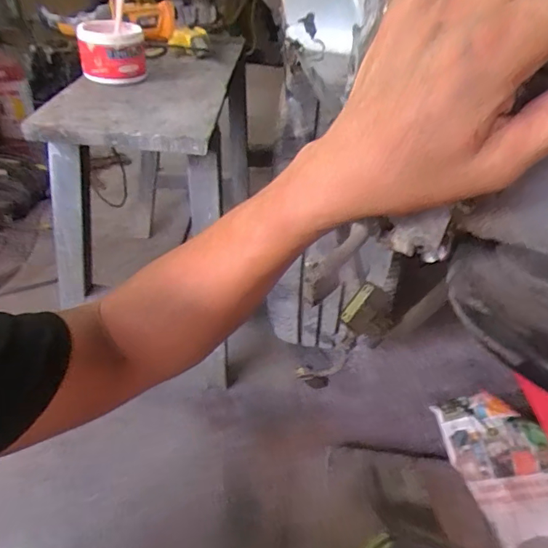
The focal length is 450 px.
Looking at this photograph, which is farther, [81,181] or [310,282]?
[81,181]

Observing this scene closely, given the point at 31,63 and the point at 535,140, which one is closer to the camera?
the point at 535,140

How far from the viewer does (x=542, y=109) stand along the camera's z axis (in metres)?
0.183

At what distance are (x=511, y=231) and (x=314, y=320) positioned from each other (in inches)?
25.22

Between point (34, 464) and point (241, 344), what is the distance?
515 millimetres

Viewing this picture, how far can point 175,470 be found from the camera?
0.888 meters

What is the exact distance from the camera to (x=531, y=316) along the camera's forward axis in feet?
0.839

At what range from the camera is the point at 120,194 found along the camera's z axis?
167.9 centimetres

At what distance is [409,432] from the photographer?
0.977 metres

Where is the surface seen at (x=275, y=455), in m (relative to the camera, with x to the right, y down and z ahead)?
(0.003, 0.369, 0.918)

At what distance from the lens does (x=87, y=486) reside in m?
0.855

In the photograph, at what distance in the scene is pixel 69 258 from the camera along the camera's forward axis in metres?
0.856

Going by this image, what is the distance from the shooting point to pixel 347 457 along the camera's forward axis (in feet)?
2.935

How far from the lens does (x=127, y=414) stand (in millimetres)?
961

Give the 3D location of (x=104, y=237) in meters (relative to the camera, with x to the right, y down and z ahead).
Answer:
(-0.574, -0.122, 1.538)

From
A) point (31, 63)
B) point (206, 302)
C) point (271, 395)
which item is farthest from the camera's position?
point (31, 63)

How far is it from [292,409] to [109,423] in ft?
1.294

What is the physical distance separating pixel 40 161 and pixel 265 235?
1660 mm

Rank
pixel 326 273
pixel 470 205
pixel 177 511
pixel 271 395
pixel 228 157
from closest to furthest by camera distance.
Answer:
pixel 470 205 < pixel 326 273 < pixel 177 511 < pixel 271 395 < pixel 228 157

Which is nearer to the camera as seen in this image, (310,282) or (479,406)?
(310,282)

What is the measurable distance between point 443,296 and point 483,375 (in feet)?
2.576

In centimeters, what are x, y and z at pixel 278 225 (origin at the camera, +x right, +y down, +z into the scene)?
(0.2, -2.6, 23.9)

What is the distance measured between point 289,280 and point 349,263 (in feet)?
0.582
